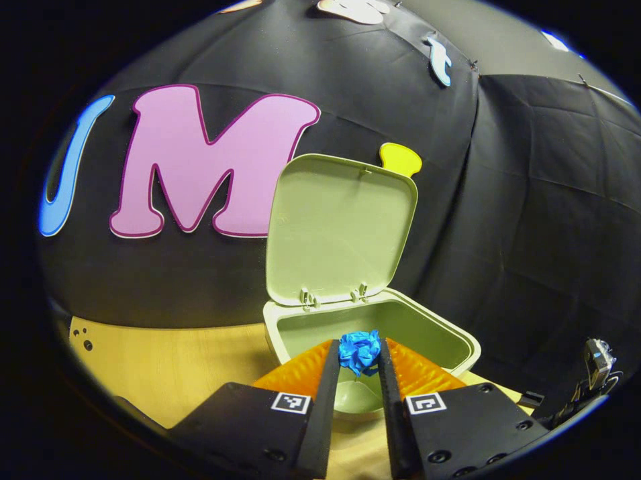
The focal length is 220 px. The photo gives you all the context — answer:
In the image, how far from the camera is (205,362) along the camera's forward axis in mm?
379

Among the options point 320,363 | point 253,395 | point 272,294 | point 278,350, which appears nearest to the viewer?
point 253,395

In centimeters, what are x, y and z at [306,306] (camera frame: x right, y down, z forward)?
(-2.0, 9.8, 26.8)

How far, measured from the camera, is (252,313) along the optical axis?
0.505 m

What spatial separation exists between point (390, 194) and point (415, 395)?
9.51 inches

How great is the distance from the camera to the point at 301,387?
7.8cm

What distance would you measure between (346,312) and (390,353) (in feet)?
0.641

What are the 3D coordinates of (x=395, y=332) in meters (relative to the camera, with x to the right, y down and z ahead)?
(0.118, 0.176, 0.309)

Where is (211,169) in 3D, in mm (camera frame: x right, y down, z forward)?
(-195, -138, 325)

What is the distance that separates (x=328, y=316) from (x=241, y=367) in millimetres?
308

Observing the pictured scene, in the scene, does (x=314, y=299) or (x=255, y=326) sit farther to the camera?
(x=255, y=326)

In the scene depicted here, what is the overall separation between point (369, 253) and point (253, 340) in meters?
0.433

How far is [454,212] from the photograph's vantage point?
0.635m

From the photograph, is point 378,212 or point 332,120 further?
point 332,120

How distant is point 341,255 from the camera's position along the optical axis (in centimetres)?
26.9

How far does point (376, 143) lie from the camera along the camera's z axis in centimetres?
42.3

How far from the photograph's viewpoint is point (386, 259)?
0.969ft

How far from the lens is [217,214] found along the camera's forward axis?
0.362 meters

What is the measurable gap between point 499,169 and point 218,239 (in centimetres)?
81.4

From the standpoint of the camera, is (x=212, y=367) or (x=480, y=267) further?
(x=480, y=267)

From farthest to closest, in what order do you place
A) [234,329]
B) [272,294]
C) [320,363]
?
1. [234,329]
2. [272,294]
3. [320,363]

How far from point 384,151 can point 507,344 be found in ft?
2.931

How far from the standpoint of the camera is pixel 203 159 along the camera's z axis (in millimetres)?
311
